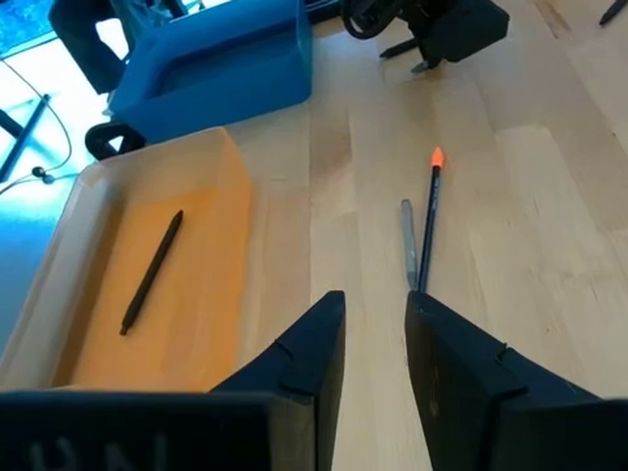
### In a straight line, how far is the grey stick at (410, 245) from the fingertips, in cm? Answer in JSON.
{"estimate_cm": 26.0}

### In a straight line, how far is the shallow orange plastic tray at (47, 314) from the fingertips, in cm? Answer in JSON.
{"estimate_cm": 40.5}

